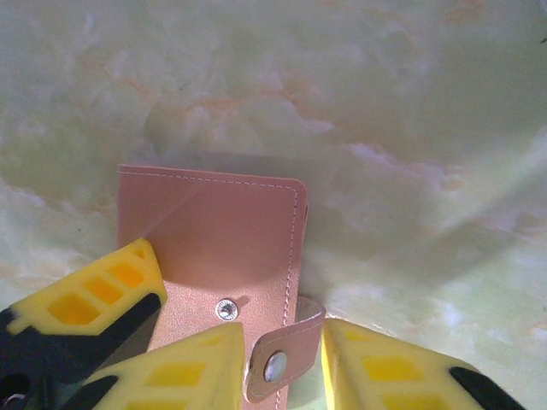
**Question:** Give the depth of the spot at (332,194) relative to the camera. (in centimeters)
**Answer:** 12.8 centimeters

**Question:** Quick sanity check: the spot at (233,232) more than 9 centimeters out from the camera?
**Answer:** yep

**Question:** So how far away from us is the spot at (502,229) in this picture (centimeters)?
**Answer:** 11.8 centimeters

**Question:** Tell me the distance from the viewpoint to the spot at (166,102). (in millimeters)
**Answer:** 134 millimeters

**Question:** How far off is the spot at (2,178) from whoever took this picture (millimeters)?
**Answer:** 154 millimeters

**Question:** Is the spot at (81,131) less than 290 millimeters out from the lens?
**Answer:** yep

